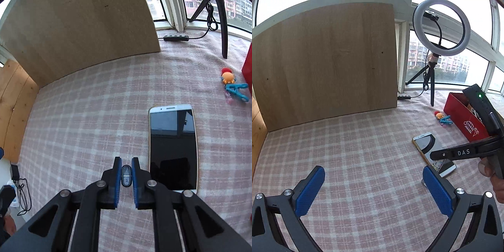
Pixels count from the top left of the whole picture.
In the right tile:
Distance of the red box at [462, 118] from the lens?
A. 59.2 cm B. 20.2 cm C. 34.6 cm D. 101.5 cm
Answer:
C
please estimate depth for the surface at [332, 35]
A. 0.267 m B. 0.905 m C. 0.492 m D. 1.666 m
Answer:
A
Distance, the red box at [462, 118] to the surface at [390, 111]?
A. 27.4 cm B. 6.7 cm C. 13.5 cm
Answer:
A
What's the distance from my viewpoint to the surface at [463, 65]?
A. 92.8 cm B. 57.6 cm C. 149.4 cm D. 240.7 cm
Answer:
B
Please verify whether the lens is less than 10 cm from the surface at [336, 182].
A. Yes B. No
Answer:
B
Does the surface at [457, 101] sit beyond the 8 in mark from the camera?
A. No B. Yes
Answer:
B
